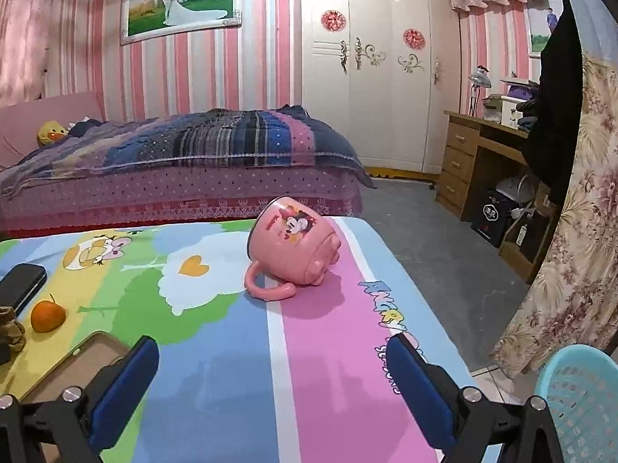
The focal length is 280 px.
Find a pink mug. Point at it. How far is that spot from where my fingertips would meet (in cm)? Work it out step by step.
Where the fingertips would meet: pixel (272, 331), depth ≈ 12.9 cm
Pink mug: pixel (293, 244), depth ≈ 24.6 cm
Ahead = object depth − fingertip depth = 24.6 − 12.9 = 11.7 cm
Right of the fingertips ≈ 1.9 cm
Down from the fingertips ≈ -4.5 cm
Distance = √(ahead² + right² + down²) = √(11.7² + 1.9² + (-4.5)²) = 12.7 cm
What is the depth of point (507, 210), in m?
1.199
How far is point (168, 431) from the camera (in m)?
0.150
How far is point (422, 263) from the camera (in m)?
1.183
